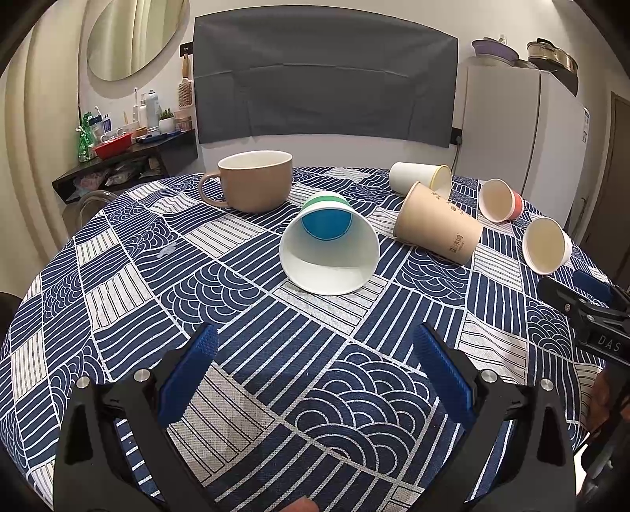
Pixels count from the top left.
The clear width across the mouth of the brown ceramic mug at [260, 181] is 0.091 metres.
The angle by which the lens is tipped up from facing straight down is 54°.
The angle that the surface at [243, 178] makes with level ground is 86°.
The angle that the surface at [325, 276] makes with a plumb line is 88°.
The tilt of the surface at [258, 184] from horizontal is 83°.
